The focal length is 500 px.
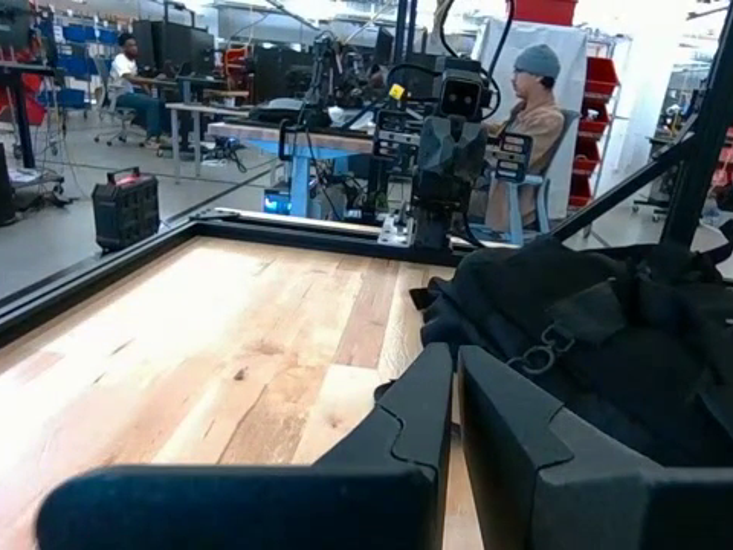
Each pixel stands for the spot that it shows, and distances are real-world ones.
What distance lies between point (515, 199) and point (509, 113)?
41.6 cm

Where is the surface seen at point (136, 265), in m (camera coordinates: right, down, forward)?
(-0.285, -0.012, 0.643)

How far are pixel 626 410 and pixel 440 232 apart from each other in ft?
1.482

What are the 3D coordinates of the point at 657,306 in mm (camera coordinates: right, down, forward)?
(255, 27, 410)

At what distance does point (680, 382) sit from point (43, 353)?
51.6cm

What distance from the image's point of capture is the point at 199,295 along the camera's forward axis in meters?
0.581

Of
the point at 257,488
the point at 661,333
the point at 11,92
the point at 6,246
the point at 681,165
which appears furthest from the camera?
the point at 11,92

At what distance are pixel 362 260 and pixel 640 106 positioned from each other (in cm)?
372.7

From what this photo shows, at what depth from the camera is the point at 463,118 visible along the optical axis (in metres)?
0.556

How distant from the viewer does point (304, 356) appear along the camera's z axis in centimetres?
47.0

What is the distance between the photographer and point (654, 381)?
1.122 feet

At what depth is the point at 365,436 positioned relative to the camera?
0.065 m

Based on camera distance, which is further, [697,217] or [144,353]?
[697,217]

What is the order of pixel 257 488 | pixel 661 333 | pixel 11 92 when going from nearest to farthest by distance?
1. pixel 257 488
2. pixel 661 333
3. pixel 11 92

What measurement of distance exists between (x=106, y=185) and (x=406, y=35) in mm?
1911

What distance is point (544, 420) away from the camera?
0.068 meters

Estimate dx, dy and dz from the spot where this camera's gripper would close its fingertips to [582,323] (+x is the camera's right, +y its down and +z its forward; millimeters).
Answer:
(149, 18, 264)

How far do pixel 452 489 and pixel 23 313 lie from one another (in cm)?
41.9

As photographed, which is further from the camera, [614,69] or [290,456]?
[614,69]

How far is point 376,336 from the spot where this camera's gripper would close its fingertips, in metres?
0.409

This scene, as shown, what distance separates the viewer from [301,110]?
6.969ft

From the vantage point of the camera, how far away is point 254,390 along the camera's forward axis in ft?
1.363

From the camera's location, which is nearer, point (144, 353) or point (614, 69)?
point (144, 353)

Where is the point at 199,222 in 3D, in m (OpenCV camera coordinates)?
(-0.258, -0.082, 0.799)

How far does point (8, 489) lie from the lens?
309 mm

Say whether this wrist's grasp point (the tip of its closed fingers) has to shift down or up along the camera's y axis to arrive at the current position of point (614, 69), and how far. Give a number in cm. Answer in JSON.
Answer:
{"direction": "up", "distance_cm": 145.1}

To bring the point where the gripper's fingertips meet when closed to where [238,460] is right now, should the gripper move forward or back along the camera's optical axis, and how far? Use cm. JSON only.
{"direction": "forward", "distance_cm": 23.1}
